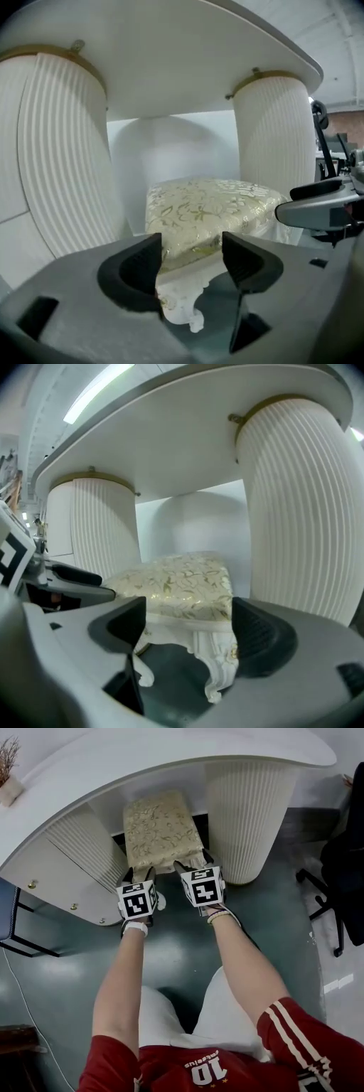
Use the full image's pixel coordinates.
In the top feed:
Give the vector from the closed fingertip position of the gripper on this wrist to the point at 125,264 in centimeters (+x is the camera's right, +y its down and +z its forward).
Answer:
(-5.0, -0.7, -6.2)

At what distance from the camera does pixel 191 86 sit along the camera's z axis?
26.9 centimetres

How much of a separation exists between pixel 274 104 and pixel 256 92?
0.213 feet

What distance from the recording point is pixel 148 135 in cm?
51.0

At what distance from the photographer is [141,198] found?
560 mm

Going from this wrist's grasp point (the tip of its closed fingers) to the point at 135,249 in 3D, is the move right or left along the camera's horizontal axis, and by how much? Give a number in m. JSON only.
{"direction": "left", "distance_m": 0.048}

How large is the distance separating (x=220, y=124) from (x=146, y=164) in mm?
484

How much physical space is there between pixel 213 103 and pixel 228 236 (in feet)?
1.682

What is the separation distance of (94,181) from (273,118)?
427mm

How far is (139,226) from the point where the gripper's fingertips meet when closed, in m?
0.586

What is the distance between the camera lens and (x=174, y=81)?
239mm

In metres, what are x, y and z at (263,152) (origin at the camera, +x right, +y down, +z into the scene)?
(0.232, -0.083, 0.252)

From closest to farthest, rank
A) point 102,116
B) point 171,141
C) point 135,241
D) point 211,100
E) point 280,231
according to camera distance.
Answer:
point 135,241 → point 280,231 → point 102,116 → point 211,100 → point 171,141

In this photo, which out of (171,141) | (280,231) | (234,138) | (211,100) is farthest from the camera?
(234,138)

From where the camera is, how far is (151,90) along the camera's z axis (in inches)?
10.47

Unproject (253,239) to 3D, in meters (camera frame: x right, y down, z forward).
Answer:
(0.055, 0.045, 0.067)

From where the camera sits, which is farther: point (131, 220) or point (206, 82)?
point (131, 220)

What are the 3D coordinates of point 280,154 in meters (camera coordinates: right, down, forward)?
(0.259, -0.073, 0.215)

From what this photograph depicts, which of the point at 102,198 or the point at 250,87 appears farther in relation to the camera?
the point at 250,87

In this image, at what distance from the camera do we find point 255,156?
0.277 meters

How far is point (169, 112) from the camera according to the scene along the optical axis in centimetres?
45.5

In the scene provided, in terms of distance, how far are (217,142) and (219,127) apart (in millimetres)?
94

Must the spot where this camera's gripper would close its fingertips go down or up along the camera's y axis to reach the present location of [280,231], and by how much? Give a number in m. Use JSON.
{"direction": "down", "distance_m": 0.043}

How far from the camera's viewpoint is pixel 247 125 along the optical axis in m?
0.271

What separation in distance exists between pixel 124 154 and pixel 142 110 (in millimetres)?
227

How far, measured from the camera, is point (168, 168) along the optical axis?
561 millimetres

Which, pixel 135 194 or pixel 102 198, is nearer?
pixel 102 198
